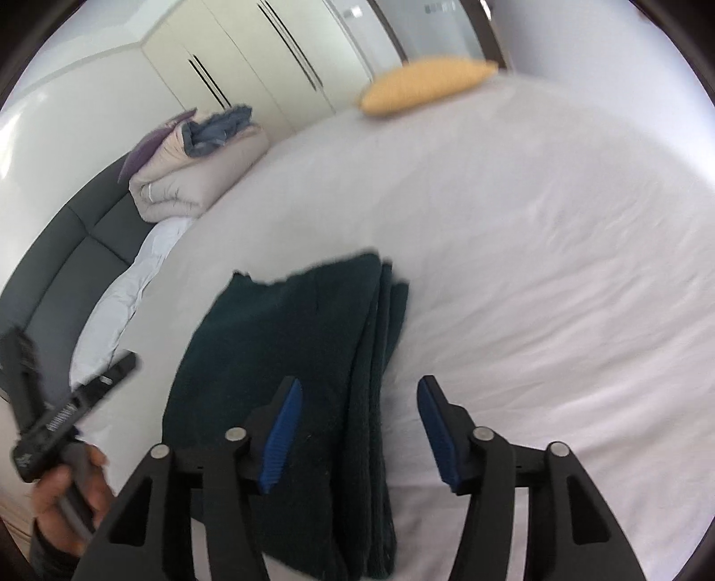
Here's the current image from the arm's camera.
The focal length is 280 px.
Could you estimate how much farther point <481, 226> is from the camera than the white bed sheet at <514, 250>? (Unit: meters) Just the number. 0.035
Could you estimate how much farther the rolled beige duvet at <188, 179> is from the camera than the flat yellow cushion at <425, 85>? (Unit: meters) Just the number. 0.467
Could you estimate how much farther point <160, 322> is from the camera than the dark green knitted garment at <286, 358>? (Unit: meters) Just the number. 0.385
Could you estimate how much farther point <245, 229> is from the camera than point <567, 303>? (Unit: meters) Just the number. 0.459
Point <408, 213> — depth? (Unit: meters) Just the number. 0.295
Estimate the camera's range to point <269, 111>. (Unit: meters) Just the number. 1.787
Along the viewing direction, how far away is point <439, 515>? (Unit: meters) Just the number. 0.108
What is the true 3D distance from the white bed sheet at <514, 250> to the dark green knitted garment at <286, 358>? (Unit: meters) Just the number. 0.189
